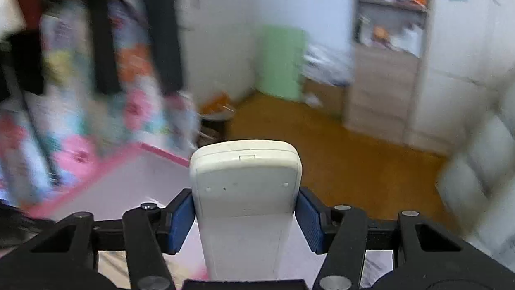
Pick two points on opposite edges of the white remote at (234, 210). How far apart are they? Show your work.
Physical span ≈ 4.1 cm
Endpoints: (195, 210), (293, 210)
Span in pixels = 293 - 195 = 98 px
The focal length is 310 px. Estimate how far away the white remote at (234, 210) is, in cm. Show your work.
Distance from the camera = focal length × physical span / span in pixels = 310 × 4.1 / 98 = 13.0 cm
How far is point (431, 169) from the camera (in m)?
1.657
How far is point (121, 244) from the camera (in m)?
0.087
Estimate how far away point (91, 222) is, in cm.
8.2
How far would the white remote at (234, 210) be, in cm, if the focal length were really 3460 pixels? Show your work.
Distance from the camera = focal length × physical span / span in pixels = 3460 × 4.1 / 98 = 144.8 cm
